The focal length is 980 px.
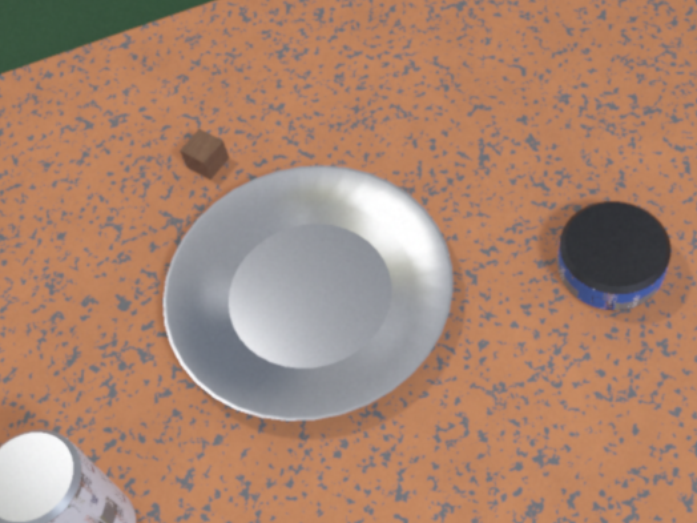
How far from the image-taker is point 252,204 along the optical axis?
836 millimetres

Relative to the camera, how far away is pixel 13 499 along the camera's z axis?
60.8 cm

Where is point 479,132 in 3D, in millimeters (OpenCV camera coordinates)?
(116, -114, 866)

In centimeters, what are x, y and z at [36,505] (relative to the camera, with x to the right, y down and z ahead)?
(-19.3, 15.1, 60.4)

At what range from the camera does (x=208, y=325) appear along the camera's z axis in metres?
0.785

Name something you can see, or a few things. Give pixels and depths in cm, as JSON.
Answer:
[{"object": "block", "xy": [204, 153], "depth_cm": 85.5}, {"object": "can", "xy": [57, 502], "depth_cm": 60.4}, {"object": "plate", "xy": [307, 293], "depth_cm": 79.7}]

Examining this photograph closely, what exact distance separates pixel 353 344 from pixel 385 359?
0.033 meters

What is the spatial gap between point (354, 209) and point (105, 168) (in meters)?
0.237

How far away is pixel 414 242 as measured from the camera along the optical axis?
0.799 m

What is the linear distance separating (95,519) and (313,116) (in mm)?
417

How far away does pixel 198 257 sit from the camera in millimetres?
814

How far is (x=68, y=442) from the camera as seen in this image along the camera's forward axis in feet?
2.056

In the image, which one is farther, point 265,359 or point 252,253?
point 252,253

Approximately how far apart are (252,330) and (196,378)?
2.45 inches

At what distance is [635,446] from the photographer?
70.4 cm

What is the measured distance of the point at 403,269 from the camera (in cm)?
79.3
